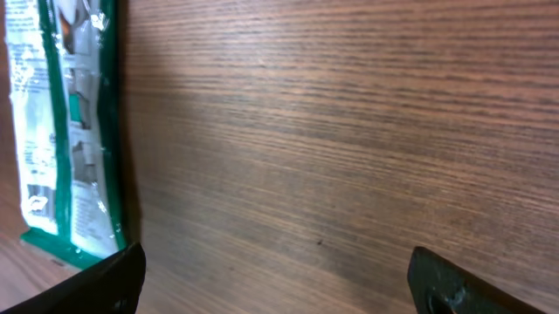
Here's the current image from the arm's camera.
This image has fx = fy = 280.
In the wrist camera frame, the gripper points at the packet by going up.
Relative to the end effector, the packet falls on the left.
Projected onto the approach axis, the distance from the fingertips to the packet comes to 139 mm.
